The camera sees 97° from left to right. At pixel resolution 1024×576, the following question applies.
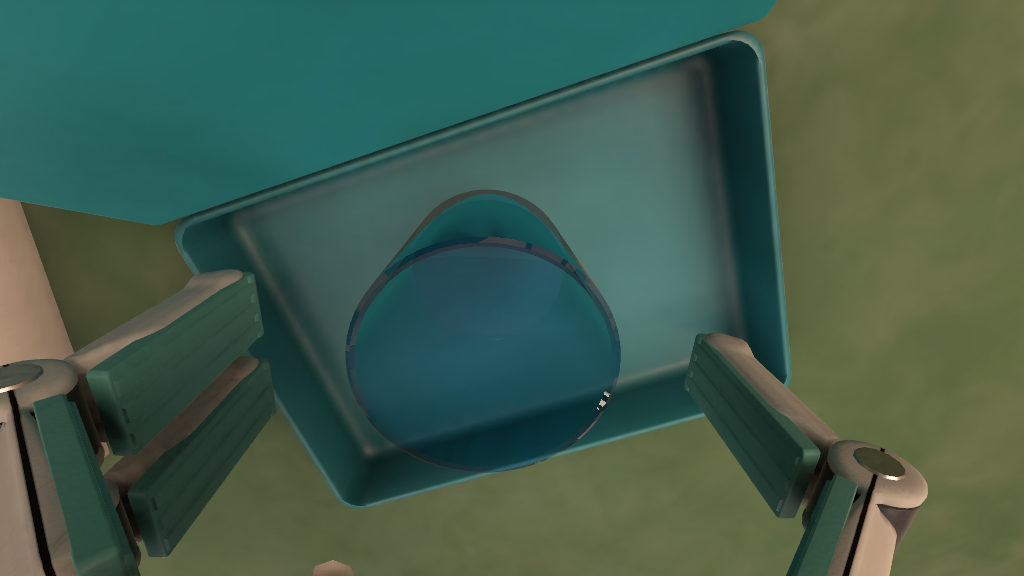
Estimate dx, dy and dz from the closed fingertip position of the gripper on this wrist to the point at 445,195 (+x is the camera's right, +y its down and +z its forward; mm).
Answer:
(-18, -55, 51)

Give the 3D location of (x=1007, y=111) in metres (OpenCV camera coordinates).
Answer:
(0.195, -0.070, 0.180)

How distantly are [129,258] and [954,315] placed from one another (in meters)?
0.370

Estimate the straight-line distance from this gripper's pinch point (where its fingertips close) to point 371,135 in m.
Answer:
0.070

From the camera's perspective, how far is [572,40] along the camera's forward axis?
0.369ft

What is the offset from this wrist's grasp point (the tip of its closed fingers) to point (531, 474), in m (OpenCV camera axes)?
(0.019, 0.081, 0.113)

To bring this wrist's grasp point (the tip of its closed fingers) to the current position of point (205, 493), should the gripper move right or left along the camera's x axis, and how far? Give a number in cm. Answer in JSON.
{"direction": "left", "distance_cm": 6.0}

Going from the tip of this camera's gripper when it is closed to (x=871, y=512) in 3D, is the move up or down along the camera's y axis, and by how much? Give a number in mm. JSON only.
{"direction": "down", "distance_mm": 19}

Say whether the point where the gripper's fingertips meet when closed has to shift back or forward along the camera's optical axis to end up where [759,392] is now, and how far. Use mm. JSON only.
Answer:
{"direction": "back", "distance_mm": 27}

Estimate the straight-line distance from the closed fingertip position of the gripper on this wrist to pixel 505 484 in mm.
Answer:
144

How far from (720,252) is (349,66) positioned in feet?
0.530

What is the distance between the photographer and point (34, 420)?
0.065 meters

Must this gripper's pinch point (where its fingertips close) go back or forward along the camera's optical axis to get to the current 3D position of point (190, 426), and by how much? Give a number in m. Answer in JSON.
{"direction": "back", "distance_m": 0.030}

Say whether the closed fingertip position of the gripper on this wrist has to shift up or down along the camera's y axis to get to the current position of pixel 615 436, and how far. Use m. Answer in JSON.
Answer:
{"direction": "down", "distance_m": 0.044}

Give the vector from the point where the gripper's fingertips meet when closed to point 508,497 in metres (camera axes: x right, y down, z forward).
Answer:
(0.006, 0.096, 0.119)

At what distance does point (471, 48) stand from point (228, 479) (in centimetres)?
24.7

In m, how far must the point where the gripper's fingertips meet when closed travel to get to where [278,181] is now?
0.083

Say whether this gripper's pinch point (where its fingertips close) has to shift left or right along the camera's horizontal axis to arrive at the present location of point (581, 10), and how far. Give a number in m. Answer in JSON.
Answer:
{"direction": "right", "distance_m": 0.024}

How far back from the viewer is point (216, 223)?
0.172 meters

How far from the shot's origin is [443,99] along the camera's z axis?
0.122 metres
